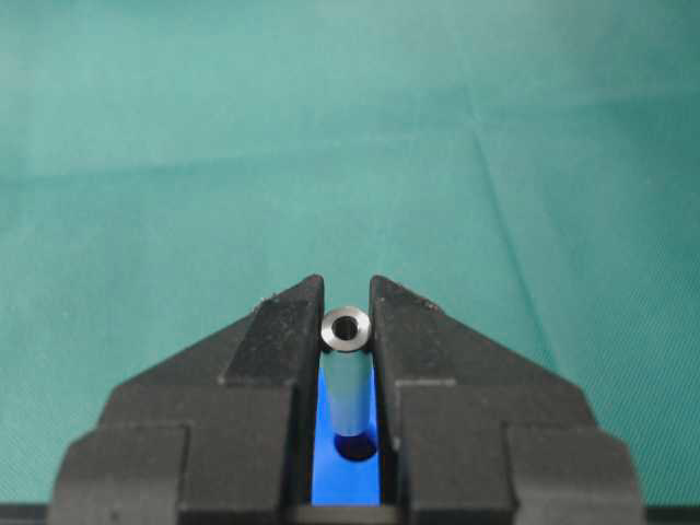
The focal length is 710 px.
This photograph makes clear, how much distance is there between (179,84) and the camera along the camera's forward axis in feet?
1.192

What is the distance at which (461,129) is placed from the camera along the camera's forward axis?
342 mm

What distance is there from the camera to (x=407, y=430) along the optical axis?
0.287ft

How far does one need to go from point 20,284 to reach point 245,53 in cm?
16.7

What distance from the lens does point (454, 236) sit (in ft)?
1.005

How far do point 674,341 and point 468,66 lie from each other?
17.5cm

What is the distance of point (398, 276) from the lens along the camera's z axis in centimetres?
29.5

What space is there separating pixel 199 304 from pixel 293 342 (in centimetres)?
18.4

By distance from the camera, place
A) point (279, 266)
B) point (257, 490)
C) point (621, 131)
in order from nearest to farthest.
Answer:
point (257, 490)
point (279, 266)
point (621, 131)

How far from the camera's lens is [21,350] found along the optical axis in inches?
10.99

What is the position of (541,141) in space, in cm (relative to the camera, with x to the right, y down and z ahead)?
(9.3, -6.2, 33.7)

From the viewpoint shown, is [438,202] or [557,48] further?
[557,48]

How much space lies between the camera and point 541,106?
350 millimetres

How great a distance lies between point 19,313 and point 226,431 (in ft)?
0.776

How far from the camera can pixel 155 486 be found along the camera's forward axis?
0.078m

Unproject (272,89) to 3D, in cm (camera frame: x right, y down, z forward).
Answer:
(-3.7, -9.3, 36.1)

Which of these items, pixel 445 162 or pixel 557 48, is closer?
pixel 445 162

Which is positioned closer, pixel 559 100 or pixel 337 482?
pixel 337 482

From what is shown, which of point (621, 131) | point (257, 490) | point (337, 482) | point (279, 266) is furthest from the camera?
point (621, 131)

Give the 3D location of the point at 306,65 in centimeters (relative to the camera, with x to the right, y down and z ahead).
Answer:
(-2.0, -10.8, 37.0)

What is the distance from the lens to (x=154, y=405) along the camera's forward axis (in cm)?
9.0

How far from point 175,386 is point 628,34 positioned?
14.29 inches

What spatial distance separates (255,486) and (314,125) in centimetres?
28.3
